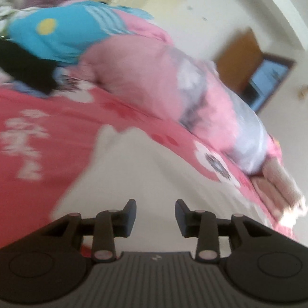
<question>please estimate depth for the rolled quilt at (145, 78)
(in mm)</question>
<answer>504</answer>
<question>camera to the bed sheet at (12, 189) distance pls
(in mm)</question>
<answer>131</answer>
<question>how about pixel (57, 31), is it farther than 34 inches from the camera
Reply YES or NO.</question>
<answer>NO</answer>
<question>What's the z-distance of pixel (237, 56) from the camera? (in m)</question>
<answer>2.075</answer>
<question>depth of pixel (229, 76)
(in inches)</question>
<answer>91.2</answer>
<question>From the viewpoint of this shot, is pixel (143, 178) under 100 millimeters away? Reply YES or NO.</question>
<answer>NO</answer>
